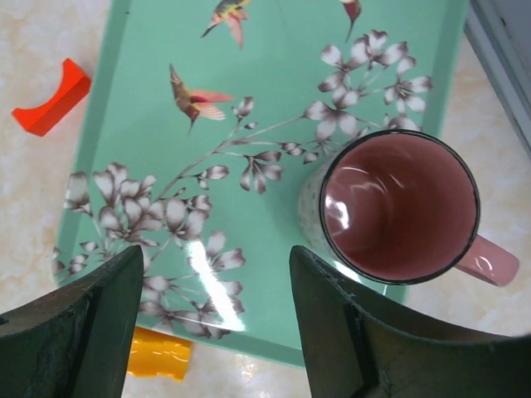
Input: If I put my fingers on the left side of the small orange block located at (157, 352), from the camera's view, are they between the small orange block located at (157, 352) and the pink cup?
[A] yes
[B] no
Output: B
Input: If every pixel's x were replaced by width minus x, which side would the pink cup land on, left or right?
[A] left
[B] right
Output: A
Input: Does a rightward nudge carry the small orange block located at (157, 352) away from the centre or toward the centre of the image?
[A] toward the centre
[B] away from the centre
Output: A
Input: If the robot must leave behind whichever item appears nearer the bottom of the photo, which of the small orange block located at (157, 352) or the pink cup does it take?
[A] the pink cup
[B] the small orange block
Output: A
